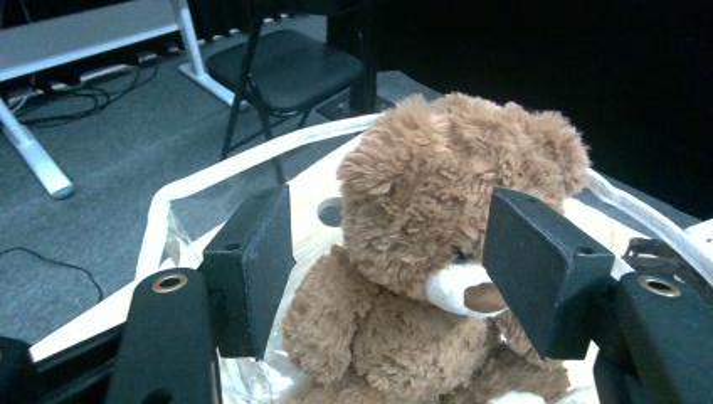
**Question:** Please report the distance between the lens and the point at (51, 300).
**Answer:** 98.8 cm

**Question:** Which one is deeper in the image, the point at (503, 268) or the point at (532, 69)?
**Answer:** The point at (532, 69)

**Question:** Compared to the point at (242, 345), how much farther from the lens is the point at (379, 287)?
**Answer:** 16.7 cm

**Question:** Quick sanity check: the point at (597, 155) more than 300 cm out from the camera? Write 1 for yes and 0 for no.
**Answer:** 0

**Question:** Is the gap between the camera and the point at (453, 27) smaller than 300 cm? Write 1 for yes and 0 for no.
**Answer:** 1

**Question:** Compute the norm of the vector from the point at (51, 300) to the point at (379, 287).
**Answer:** 114.8 cm

